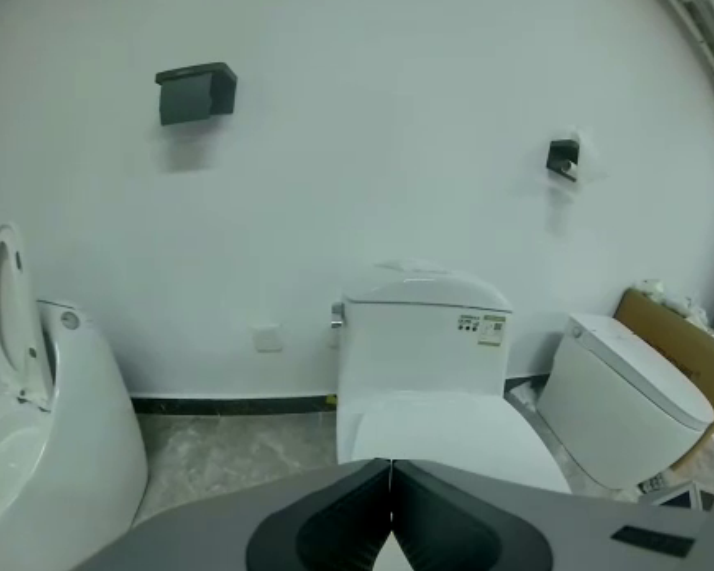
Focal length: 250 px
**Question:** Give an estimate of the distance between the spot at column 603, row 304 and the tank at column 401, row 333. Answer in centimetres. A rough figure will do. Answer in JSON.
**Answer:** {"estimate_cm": 131}

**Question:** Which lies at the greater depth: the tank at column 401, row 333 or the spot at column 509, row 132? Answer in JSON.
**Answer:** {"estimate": "spot at column 509, row 132"}

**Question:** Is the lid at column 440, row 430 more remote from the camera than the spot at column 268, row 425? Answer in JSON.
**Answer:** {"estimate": false}

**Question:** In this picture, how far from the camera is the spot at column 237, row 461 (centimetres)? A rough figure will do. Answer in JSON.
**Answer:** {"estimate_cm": 70}

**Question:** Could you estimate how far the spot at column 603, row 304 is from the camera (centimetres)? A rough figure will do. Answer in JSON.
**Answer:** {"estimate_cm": 96}

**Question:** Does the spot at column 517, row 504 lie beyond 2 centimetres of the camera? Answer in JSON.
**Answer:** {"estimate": true}

